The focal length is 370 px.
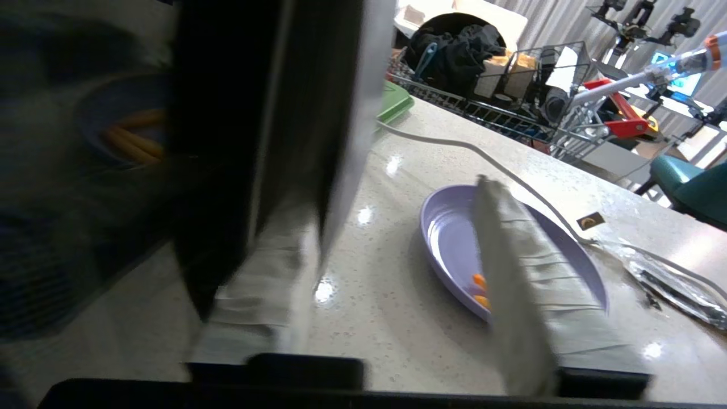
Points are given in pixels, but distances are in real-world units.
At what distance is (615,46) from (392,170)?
2837 mm

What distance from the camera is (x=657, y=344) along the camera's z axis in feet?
1.210

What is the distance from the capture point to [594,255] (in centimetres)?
44.7

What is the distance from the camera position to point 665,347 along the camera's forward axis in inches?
14.52

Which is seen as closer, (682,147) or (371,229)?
(371,229)

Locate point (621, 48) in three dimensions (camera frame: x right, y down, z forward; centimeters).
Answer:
(172.5, -106.1, 243.4)

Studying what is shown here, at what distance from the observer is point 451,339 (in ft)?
0.986

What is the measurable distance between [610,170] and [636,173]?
13.3cm

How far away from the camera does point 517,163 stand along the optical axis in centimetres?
56.7

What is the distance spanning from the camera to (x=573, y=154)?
38.31 inches

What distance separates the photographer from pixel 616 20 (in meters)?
2.410

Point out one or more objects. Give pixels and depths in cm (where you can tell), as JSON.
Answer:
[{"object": "wire basket", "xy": [511, 85]}, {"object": "green board", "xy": [394, 103], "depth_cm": 53.8}, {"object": "white cable", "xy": [511, 171]}]

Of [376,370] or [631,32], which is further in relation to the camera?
[631,32]

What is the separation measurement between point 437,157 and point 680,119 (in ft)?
7.243

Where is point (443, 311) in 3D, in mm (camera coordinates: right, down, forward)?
(69, 93, 322)

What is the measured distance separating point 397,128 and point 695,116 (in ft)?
6.493

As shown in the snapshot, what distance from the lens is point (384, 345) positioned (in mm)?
279

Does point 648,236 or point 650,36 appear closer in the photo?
point 648,236
